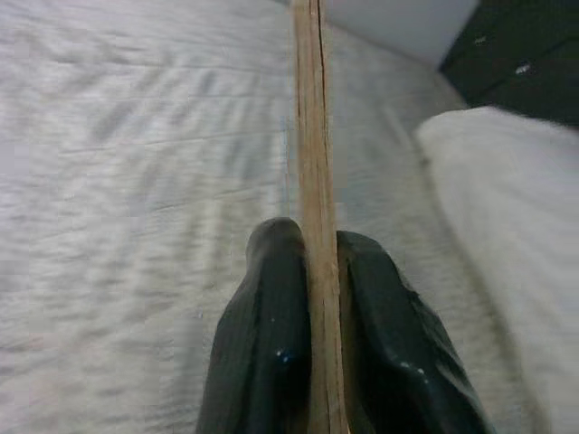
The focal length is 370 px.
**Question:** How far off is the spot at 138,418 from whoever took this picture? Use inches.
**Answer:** 8.7 inches

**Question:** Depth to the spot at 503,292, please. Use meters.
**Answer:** 0.410 meters

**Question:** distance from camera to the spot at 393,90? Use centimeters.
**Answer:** 96.4 centimeters

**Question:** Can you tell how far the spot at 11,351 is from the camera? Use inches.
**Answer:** 8.7 inches

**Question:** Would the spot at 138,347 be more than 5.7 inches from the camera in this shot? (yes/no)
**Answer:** yes

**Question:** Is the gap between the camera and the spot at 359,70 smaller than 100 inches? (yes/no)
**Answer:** yes

